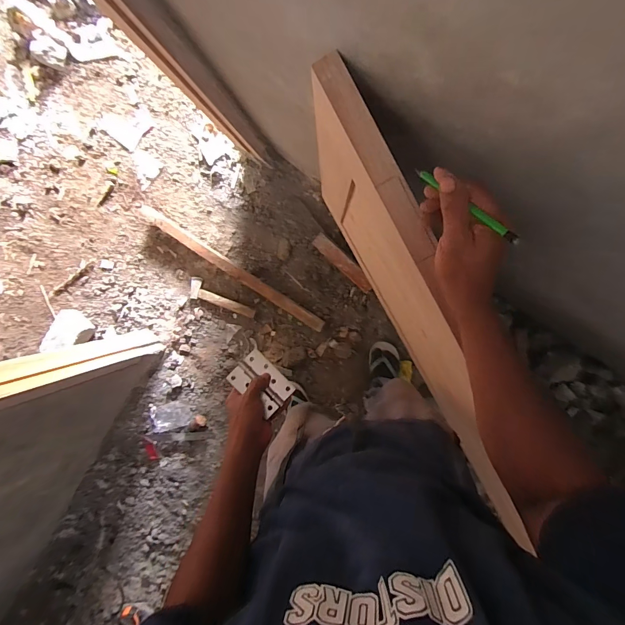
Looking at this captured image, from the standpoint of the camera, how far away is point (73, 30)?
1.392 metres

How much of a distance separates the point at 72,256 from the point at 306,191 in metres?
1.028

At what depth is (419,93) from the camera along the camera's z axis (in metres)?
0.382

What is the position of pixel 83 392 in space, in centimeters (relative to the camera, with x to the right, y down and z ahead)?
(-71.2, 24.9, 110.8)

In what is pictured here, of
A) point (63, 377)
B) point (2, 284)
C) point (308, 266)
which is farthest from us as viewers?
point (2, 284)

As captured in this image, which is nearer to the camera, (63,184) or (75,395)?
(75,395)

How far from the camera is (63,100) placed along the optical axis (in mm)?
1468

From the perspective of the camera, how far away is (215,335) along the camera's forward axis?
55.89 inches

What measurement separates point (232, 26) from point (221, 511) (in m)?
0.694

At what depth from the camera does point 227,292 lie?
4.652ft

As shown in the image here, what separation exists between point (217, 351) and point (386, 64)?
1216 mm

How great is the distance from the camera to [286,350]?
141.7cm

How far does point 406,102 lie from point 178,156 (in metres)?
1.234

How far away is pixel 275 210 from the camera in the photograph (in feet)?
4.439

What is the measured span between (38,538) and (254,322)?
117.8 cm

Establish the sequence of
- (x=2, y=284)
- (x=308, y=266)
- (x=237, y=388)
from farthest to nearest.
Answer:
(x=2, y=284), (x=308, y=266), (x=237, y=388)

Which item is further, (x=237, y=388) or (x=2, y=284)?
(x=2, y=284)

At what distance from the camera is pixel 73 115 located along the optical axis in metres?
1.470

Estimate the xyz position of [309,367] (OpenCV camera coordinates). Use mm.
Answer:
(-11, 218, 1420)

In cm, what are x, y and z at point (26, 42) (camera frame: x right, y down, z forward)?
(-112.3, -106.2, 139.9)

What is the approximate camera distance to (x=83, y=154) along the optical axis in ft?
4.829

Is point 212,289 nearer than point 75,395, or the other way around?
point 75,395

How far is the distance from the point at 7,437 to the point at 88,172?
1.079m
